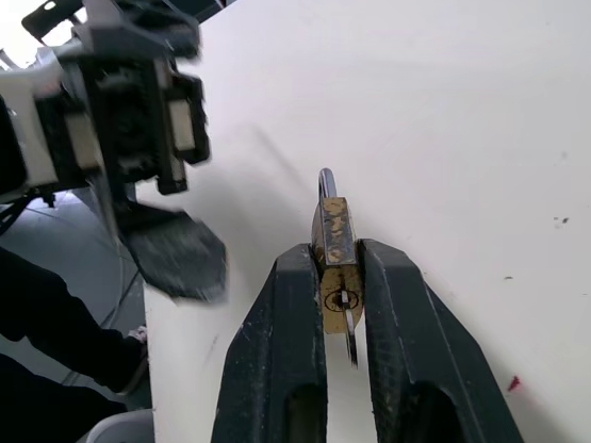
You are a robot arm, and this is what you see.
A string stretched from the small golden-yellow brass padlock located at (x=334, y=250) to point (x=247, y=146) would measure 27.9 cm.
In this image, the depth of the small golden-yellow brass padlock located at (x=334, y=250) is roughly 9.2 cm.
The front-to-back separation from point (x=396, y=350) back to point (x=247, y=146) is 29.3 cm.
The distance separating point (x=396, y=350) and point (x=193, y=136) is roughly 12.8 cm.
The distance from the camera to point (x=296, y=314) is 6.9 cm.
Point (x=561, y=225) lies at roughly 19.6 cm from the camera.
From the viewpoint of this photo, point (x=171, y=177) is 16.8 cm away.
